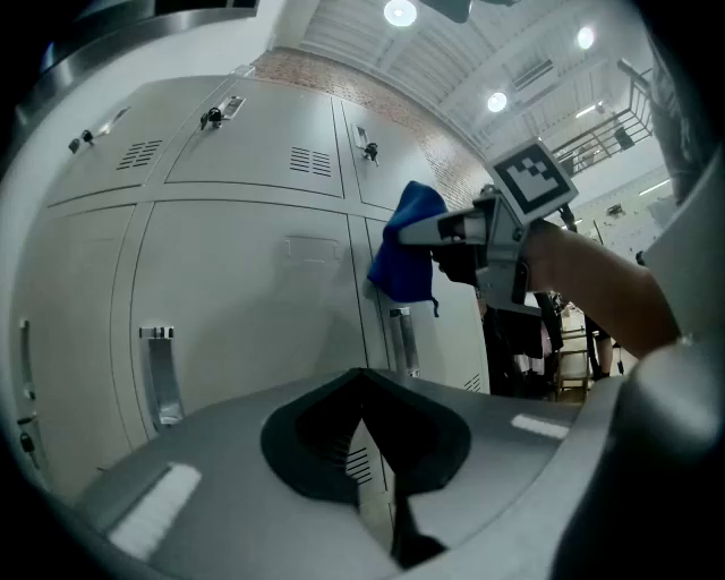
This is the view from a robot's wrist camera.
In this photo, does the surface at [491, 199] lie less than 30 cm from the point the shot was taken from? yep
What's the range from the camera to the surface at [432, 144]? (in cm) about 194.4 cm
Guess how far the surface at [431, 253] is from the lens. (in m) about 0.215 m
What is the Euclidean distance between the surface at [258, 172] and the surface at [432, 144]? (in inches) about 111.9 in
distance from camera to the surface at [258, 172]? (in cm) about 19.3 cm
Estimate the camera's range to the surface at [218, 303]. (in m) about 0.142 m
